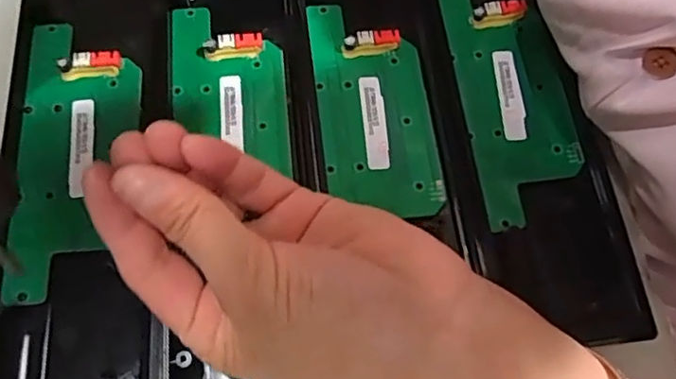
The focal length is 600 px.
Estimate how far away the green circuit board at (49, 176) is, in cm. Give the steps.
Edge pixels: (68, 24), (35, 304)
True size ≈ 13.0 cm
Apparent size = √((68 - 35)² + (304 - 24)²) = 282 px
Distance = focal length × true size / apparent size = 600 × 13.0 / 282 = 27.7 cm
